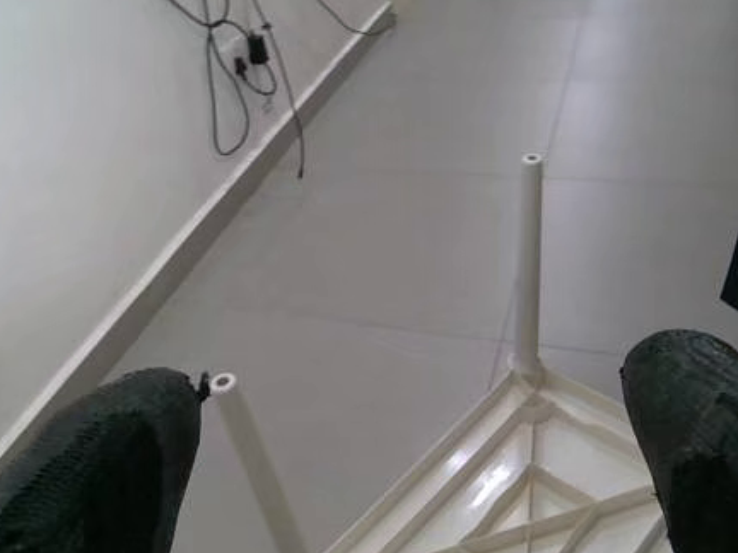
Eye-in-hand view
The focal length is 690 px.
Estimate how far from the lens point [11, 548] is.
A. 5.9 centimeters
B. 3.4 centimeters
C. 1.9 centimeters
A. 5.9 centimeters
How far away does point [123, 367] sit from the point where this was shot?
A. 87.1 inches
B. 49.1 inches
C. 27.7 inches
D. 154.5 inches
B. 49.1 inches
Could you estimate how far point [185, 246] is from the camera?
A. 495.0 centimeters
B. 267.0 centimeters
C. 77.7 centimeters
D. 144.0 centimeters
D. 144.0 centimeters
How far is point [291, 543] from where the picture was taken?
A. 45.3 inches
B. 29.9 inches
B. 29.9 inches
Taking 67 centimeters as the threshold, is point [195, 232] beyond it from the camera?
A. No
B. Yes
B. Yes
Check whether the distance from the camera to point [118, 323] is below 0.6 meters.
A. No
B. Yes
A. No
